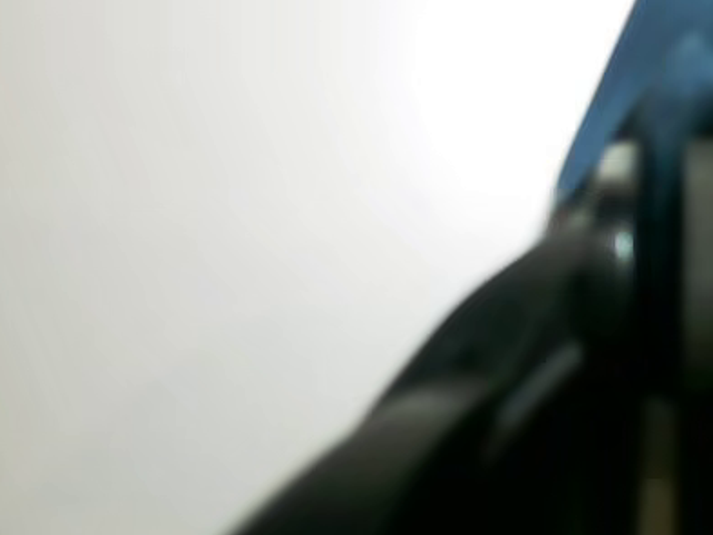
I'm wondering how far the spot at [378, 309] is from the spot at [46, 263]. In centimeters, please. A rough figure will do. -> Looks like 6 centimeters.
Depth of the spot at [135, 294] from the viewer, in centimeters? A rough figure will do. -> Somewhere near 19 centimeters.
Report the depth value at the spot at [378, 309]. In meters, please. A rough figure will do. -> Looks like 0.18 meters.
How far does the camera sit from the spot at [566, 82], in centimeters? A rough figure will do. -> I'd estimate 19 centimeters.
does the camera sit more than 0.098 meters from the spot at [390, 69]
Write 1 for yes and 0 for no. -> 1
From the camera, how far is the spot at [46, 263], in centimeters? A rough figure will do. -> That's 19 centimeters.
